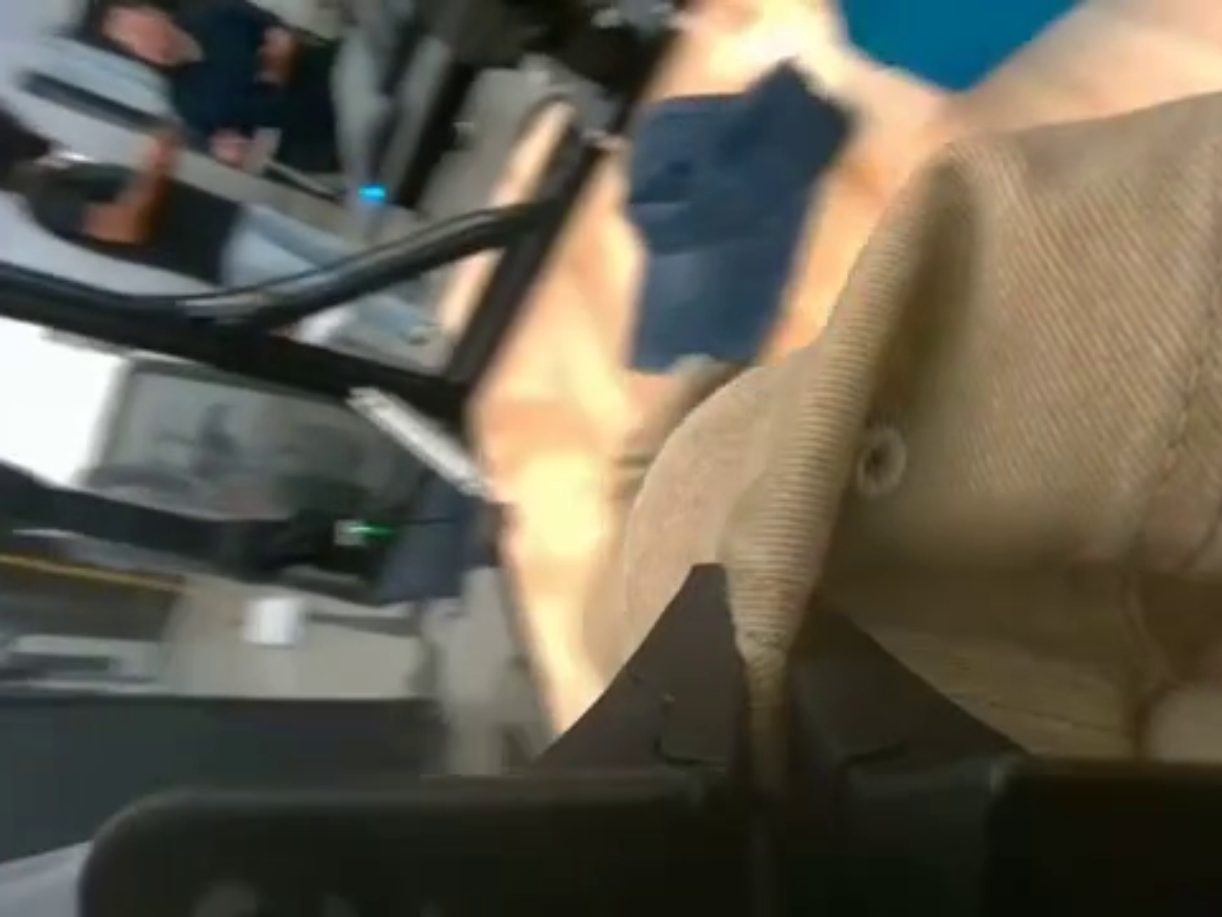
If you cut the photo vertically between the tan hat at (1103, 462) and the blue hat at (734, 151), would the blue hat at (734, 151) be on the left-hand piece? Answer in JSON.
=> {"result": "yes"}
If the tan hat at (1103, 462) and the blue hat at (734, 151) were lined up directly in front of the lens without changing how far each is from it, which would be at least partly hidden, the tan hat at (1103, 462) or the blue hat at (734, 151)? Answer in JSON.
=> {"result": "the blue hat"}
If a ripple spread out evenly in all directions from the camera, which object would it pass second, the blue hat at (734, 151) or the tan hat at (1103, 462)? Answer in JSON.
=> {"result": "the blue hat"}
With the gripper at the image centre, which of its sides is more likely to bump the tan hat at (1103, 462), right or left? Answer in JSON.
=> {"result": "right"}
